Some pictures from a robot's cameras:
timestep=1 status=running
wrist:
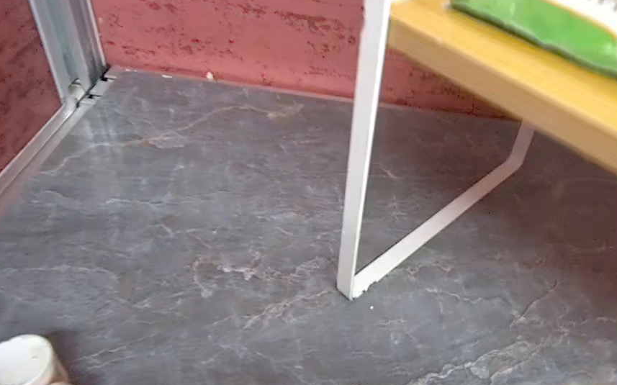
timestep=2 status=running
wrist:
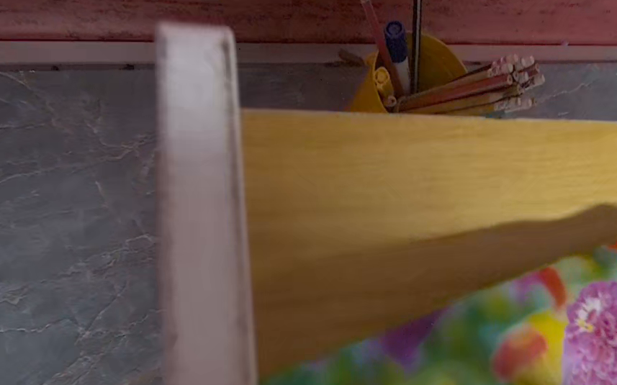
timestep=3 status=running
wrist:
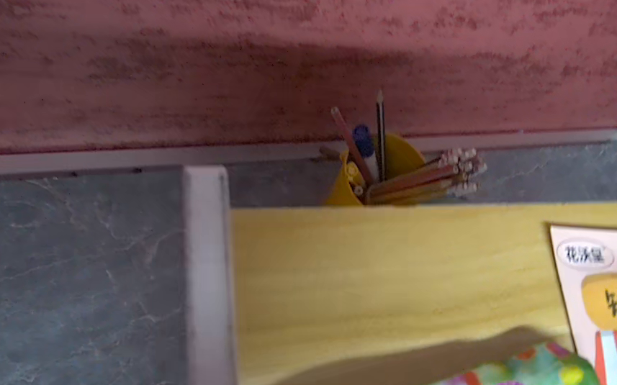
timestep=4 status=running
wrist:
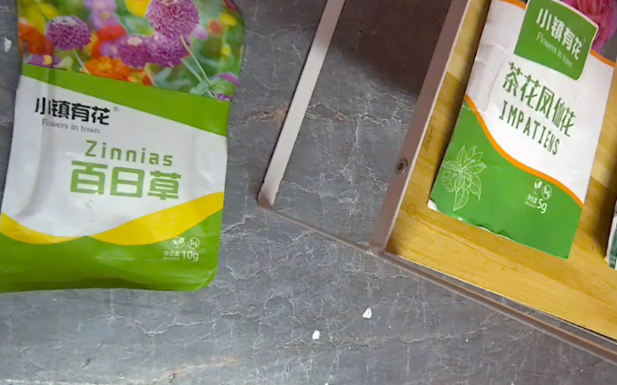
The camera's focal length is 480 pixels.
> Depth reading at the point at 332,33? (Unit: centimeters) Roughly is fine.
36 centimetres
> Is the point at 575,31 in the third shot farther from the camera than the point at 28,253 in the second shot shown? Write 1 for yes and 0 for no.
1
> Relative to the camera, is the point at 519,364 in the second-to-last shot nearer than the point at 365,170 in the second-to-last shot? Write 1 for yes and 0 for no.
1
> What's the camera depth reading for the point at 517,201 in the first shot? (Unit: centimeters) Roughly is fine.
36 centimetres
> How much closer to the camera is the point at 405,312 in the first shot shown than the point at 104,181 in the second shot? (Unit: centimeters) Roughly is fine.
15 centimetres
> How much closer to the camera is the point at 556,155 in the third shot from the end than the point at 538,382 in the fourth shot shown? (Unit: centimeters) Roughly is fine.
39 centimetres
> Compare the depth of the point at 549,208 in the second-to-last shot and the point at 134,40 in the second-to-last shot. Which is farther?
the point at 134,40 in the second-to-last shot
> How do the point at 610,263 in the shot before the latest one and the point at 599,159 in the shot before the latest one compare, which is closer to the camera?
the point at 610,263 in the shot before the latest one
